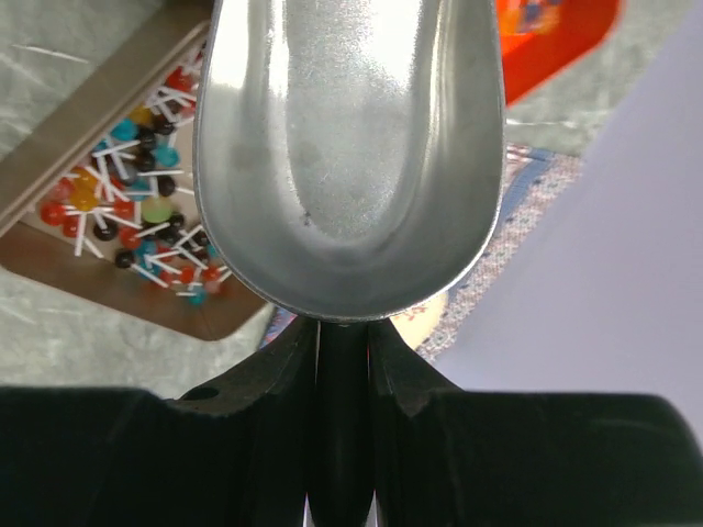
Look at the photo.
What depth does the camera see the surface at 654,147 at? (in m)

The surface at 654,147 sits about 0.528 m away.

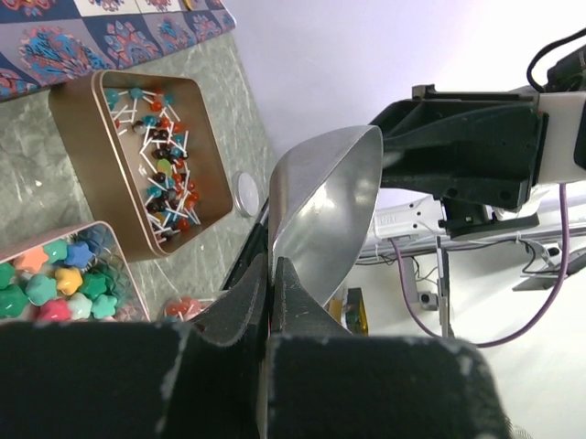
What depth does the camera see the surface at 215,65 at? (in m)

The surface at 215,65 sits about 0.656 m away.

